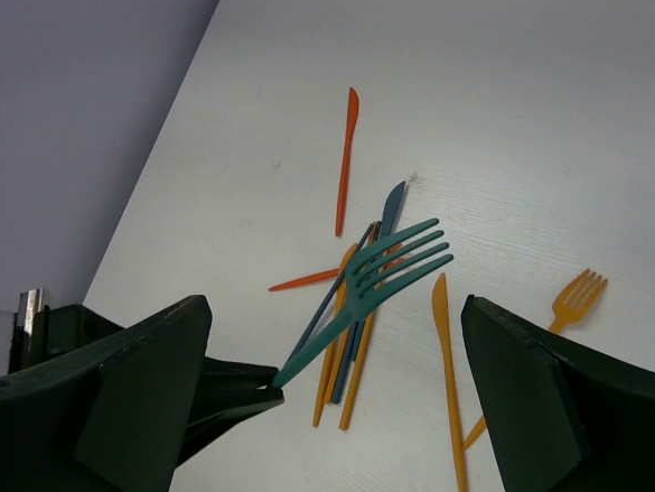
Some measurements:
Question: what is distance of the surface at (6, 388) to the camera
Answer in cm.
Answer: 7.3

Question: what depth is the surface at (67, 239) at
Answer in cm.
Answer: 72.1

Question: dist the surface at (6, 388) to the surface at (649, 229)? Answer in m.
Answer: 0.400

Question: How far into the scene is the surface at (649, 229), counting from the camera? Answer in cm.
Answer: 33.3

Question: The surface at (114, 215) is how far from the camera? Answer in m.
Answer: 0.768

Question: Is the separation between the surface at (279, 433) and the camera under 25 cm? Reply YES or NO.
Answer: NO

